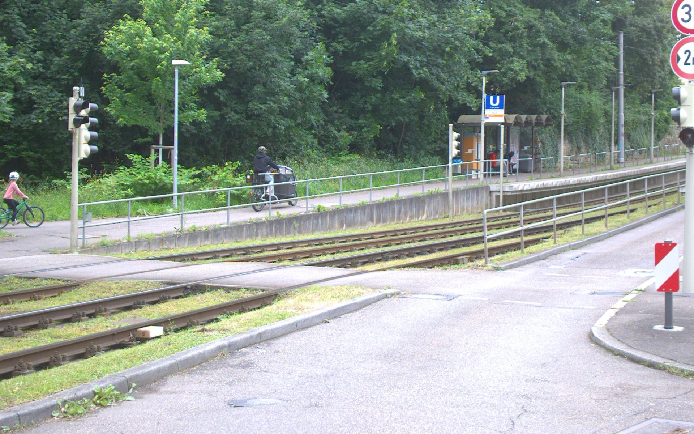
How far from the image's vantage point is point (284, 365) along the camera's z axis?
10.7 metres

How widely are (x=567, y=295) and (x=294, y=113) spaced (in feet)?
88.7

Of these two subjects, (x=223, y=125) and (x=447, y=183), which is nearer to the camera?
(x=223, y=125)

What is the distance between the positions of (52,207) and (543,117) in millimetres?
29271

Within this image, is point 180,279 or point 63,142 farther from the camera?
point 63,142

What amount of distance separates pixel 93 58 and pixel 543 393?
32.1m

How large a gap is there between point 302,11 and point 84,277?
857 inches

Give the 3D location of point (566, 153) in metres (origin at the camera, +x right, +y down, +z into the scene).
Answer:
(11.14, -2.95, 62.17)

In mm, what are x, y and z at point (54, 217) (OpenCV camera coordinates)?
(-7169, 116, 30528)

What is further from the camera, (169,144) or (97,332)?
(169,144)

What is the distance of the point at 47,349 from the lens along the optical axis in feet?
41.3

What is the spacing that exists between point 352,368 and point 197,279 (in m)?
8.03

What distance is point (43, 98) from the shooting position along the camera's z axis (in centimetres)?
4012

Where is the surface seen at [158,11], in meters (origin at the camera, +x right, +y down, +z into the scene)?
(-5.48, -5.87, 36.42)

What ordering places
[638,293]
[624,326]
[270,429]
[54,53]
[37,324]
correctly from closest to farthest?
[270,429]
[624,326]
[37,324]
[638,293]
[54,53]

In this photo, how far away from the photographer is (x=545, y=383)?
10.0 meters

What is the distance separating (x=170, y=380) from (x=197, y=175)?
26126 millimetres

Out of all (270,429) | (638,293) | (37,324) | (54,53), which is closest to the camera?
(270,429)

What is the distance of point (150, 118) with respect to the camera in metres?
37.1

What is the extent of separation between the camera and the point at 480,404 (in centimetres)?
900

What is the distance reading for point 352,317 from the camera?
1439 cm

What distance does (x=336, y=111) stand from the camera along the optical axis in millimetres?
47397

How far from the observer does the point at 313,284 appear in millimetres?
18327
